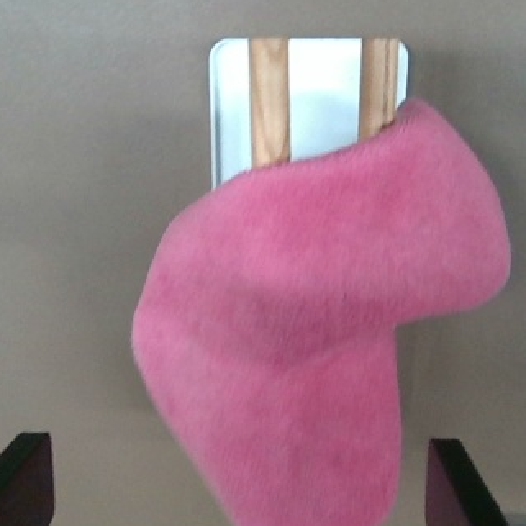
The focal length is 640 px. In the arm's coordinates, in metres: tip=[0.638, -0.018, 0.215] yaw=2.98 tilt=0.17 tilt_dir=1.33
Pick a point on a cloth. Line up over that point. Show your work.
Cloth: at (326, 325)
Going straight down, the gripper lands at: (258, 336)
Error right in the picture ≈ 0.028 m
Error up in the picture ≈ 0.005 m
Picture right, in the arm's axes = (cos(yaw), sin(yaw)) = (cos(2.98), sin(2.98)) = (-0.987, 0.161)
Picture up, in the arm's axes = (-sin(yaw), cos(yaw)) = (-0.161, -0.987)
Move = error right * picture right + error up * picture up = 0.028 * (-0.987, 0.161) + 0.005 * (-0.161, -0.987) = (-0.028, 0.000) m
New position = tip + move = (0.638, -0.018) + (-0.028, 0.000) = (0.610, -0.018) m
Length of the move = sqrt((-0.028)^2 + 0.000^2) = 0.028 m
Lined up before moving (within 0.02 m)? 0.028 >= 0.02, so no
